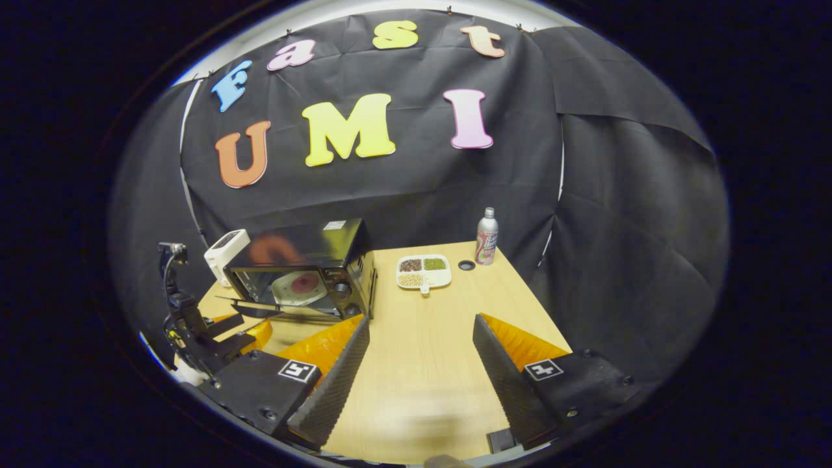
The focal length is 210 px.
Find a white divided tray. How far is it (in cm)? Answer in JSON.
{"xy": [434, 278], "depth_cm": 56.3}
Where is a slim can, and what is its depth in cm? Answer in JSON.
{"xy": [486, 228], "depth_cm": 57.1}
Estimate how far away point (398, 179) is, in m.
0.718
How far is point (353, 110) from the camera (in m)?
0.600
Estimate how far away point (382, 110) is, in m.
0.611
